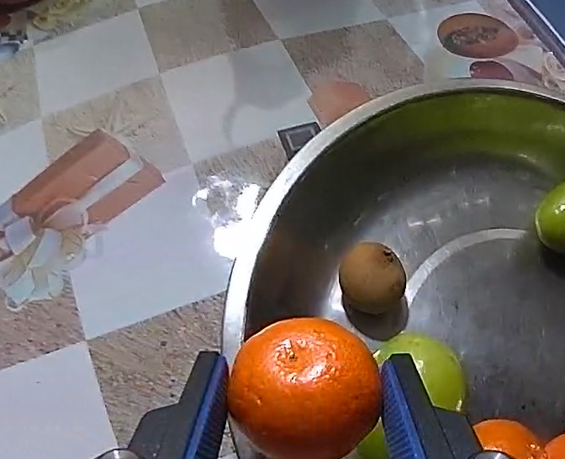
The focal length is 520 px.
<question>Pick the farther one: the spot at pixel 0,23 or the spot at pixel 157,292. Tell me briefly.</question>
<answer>That would be the spot at pixel 0,23.</answer>
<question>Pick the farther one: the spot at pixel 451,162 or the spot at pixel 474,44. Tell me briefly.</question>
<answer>That would be the spot at pixel 474,44.</answer>
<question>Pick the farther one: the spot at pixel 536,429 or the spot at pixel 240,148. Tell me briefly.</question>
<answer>That would be the spot at pixel 240,148.</answer>
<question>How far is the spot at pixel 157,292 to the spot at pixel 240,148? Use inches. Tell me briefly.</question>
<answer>That's roughly 3.0 inches.</answer>
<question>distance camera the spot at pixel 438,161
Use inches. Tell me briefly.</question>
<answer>The camera is 8.9 inches from the spot at pixel 438,161.</answer>
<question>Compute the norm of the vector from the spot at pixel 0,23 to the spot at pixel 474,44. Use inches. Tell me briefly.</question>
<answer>~11.9 inches</answer>
